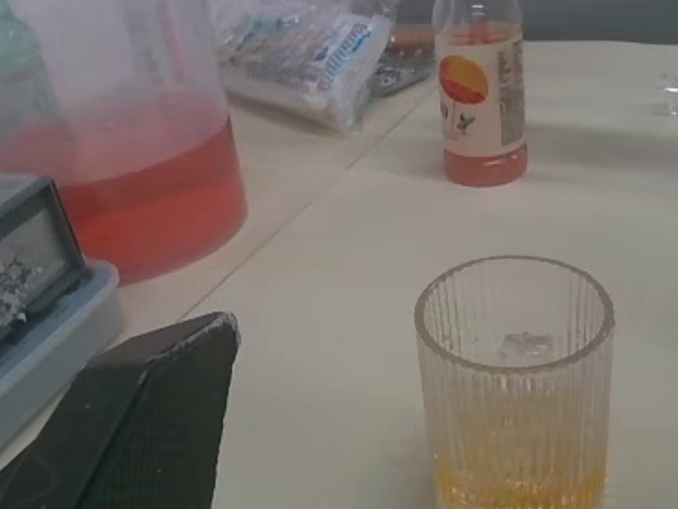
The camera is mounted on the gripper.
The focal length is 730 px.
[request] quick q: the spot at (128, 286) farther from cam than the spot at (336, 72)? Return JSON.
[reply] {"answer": false}
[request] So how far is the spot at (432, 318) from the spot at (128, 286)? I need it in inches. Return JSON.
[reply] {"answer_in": 11.1}
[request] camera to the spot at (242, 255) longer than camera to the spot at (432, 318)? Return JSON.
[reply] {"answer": true}
